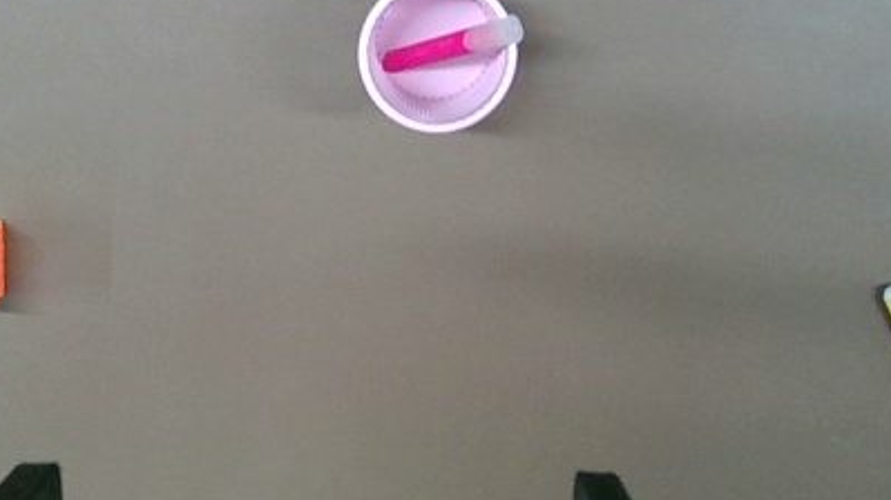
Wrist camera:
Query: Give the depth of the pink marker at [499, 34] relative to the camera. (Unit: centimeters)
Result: 48.2 cm
